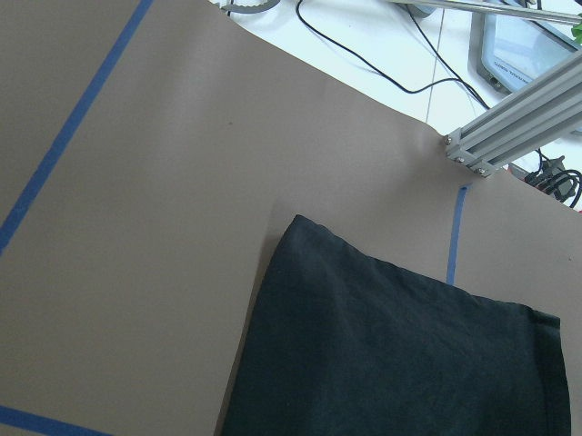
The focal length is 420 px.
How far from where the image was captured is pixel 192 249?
360 mm

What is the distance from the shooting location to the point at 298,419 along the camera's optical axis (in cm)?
34.2

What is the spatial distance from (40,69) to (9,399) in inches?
10.25

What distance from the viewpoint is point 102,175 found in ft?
1.146

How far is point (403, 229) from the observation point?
17.95 inches

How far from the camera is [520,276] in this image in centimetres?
50.3

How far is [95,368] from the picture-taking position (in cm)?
30.5

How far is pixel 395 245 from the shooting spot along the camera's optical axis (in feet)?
1.461

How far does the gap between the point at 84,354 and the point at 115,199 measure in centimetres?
12.2

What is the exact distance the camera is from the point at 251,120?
42.3 centimetres

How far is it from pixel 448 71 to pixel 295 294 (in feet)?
1.831

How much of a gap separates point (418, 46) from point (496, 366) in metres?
0.533

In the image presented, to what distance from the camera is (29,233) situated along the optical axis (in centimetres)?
31.5

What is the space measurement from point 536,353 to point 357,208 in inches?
10.24

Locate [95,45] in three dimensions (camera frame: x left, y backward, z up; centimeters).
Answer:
(17.8, -38.3, 15.9)

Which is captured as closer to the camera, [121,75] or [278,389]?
[278,389]

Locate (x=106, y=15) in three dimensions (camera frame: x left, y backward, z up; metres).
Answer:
(0.174, -0.396, 0.193)

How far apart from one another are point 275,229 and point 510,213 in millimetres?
318

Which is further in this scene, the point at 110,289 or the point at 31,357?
the point at 110,289

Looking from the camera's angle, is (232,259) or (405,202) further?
(405,202)

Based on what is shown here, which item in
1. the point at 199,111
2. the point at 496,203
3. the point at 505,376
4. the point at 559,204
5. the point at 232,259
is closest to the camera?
the point at 232,259

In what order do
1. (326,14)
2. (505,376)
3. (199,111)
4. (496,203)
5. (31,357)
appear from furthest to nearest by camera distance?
(326,14), (496,203), (505,376), (199,111), (31,357)

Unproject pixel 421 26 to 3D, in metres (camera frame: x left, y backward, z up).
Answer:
(-0.229, -0.745, 0.342)
